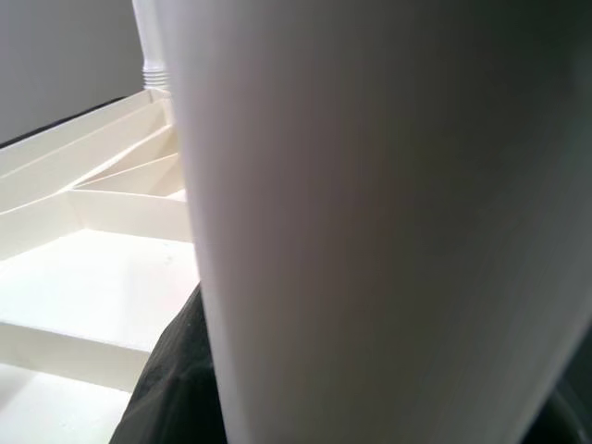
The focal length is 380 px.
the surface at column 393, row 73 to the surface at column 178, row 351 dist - 5.4 cm
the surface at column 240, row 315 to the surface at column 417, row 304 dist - 2.8 cm
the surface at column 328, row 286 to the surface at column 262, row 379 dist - 2.3 cm
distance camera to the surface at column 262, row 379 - 6.3 cm
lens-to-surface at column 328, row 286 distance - 5.3 cm
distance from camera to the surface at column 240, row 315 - 6.1 cm
